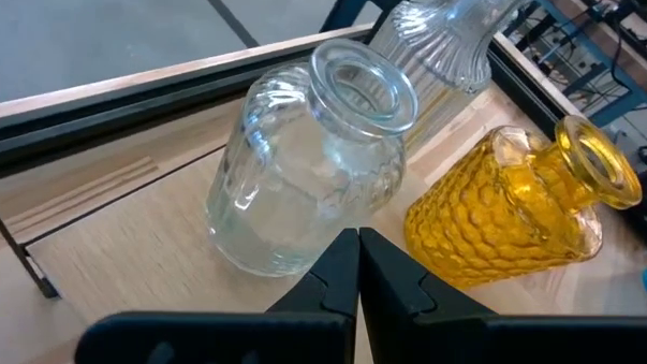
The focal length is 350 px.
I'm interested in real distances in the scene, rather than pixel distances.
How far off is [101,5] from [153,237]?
1.626 m

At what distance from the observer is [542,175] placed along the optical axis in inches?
5.69

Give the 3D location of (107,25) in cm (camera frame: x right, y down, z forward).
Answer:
(-82.6, -60.1, 133.6)

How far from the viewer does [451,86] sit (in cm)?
15.4

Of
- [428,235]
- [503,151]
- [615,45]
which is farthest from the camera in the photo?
[615,45]

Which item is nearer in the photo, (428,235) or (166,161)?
(428,235)

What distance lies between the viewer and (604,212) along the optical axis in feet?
1.472

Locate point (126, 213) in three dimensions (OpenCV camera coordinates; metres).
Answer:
(-0.083, 0.013, 0.147)

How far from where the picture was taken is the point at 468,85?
158 millimetres

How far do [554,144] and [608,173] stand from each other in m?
0.024

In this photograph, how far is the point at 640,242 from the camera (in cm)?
45.1

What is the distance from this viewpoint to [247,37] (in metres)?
1.661

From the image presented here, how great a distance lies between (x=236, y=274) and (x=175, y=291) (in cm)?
2.6

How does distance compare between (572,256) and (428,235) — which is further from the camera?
(428,235)

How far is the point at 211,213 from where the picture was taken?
0.152 m

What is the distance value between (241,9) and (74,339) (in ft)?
6.198

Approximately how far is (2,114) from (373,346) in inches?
8.26

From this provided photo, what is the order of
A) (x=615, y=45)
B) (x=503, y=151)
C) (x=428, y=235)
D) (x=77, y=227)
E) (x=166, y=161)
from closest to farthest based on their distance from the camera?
1. (x=77, y=227)
2. (x=503, y=151)
3. (x=428, y=235)
4. (x=166, y=161)
5. (x=615, y=45)

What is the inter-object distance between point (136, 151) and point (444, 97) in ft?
0.585

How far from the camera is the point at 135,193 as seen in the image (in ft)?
0.503

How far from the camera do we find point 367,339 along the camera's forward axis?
165 mm

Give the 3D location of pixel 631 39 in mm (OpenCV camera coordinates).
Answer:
(1052, -487, 1159)

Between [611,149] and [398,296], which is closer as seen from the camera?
[398,296]
